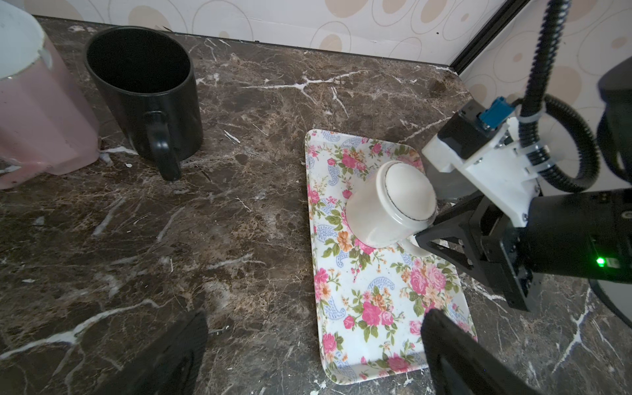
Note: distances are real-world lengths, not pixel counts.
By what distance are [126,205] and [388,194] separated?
277mm

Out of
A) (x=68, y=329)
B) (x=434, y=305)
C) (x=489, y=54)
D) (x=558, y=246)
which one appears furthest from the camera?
(x=489, y=54)

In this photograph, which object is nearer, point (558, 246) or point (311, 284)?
point (558, 246)

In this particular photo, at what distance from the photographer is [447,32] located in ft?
1.830

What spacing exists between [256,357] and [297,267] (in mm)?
90

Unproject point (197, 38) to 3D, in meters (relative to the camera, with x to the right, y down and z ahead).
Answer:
(-0.188, -0.242, 0.358)

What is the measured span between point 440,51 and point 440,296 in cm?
61.1

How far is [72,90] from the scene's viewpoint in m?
0.182

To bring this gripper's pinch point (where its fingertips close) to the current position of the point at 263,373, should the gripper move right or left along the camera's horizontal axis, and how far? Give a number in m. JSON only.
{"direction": "left", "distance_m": 0.046}

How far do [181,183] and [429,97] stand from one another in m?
0.537

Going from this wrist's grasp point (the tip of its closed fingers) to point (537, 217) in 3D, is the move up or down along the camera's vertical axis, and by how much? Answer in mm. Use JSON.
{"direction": "up", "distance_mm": 37}

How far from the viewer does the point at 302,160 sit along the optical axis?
32.5 centimetres

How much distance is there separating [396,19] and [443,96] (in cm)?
19.8

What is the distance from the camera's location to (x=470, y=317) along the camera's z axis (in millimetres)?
288

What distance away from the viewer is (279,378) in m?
0.212

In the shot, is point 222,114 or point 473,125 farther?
point 222,114

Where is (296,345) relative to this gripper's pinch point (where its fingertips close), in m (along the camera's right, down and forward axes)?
(-0.016, 0.092, 0.134)

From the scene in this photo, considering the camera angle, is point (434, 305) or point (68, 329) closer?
point (68, 329)

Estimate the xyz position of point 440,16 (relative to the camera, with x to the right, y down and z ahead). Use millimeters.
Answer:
(299, -398, 518)

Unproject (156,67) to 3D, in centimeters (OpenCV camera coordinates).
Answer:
(-16.9, -13.1, 23.7)

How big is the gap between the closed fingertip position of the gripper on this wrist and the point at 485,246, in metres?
0.151

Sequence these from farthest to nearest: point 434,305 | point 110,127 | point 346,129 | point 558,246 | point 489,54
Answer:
point 489,54 → point 346,129 → point 434,305 → point 110,127 → point 558,246

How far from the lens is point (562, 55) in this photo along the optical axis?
48.5 cm

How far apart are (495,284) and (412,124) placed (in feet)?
1.125

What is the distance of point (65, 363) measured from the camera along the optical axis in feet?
0.569

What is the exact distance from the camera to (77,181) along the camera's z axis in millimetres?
225

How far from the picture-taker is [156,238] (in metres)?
0.227
